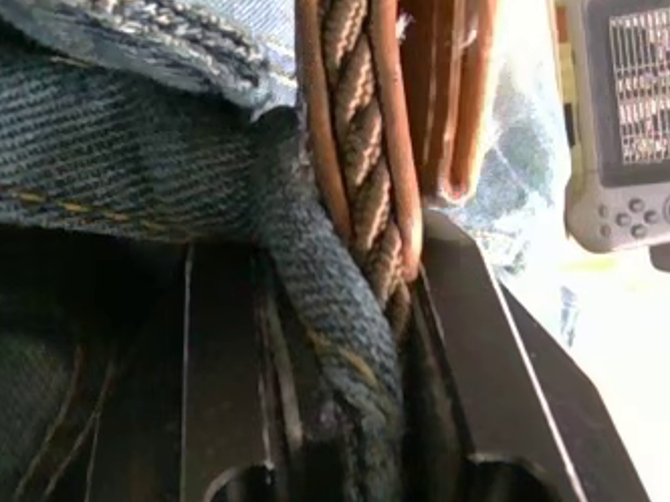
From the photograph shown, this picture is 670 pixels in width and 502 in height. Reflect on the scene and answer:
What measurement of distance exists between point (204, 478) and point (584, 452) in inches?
1.10

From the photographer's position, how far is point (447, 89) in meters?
0.069

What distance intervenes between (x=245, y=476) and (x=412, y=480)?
0.015 metres

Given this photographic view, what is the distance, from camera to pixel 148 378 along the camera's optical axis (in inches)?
2.44

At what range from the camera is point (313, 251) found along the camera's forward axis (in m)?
0.066

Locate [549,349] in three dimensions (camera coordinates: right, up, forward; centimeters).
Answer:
(1.7, -0.8, 6.7)

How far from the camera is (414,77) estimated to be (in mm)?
69

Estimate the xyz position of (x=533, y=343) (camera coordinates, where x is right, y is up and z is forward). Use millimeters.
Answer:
(16, -8, 67)

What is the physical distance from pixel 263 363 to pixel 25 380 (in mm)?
32

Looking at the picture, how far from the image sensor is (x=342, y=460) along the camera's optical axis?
0.062 m

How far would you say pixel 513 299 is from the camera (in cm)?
7.2

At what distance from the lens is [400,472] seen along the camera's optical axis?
0.205ft

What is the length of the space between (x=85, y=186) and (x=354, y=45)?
0.030m

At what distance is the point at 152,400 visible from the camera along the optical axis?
2.37 inches

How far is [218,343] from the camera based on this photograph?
0.063 meters

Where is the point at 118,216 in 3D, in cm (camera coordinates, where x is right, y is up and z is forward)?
(-2.1, 0.3, 7.7)

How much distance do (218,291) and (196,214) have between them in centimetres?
1.1

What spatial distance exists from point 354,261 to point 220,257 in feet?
0.046
